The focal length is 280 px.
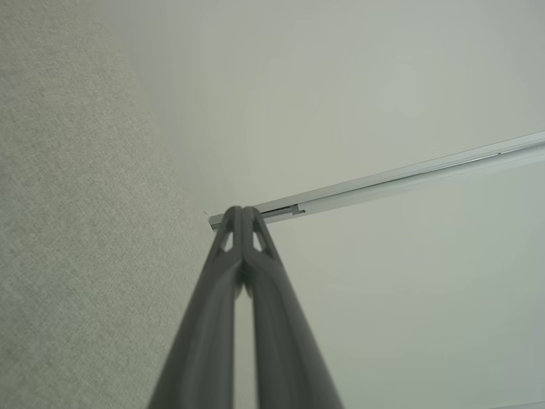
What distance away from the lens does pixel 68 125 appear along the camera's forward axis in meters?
0.205

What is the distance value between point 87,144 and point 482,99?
75.3 cm

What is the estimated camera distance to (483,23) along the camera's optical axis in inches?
21.97

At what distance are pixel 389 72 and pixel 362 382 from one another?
95.7 centimetres

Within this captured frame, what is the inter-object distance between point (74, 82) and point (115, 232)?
5.33 inches

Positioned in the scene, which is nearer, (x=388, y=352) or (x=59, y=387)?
(x=59, y=387)

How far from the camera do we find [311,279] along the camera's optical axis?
2.844 feet

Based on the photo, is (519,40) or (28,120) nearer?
(28,120)

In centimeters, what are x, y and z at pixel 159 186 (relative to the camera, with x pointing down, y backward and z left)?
(-2.1, -31.4, 13.1)

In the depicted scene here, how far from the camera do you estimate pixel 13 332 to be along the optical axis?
135 millimetres

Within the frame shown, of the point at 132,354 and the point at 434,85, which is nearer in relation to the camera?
the point at 132,354

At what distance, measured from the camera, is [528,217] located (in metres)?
0.697

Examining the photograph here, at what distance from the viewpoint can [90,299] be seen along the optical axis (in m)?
0.185

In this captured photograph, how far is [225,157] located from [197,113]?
12.4 centimetres

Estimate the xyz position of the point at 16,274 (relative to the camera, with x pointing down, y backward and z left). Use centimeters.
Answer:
(3.9, -14.3, 14.2)

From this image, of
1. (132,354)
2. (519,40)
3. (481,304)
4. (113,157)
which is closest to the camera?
(132,354)

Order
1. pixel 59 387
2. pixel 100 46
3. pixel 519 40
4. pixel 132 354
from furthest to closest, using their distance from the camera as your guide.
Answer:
pixel 519 40
pixel 100 46
pixel 132 354
pixel 59 387

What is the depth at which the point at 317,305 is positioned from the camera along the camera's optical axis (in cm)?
91.0

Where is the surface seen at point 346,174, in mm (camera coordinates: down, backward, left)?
(-77, -713, -185)

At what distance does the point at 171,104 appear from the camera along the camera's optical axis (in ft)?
2.127

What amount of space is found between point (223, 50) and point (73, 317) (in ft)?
1.940

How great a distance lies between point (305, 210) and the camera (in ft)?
2.484

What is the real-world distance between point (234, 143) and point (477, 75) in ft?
1.789
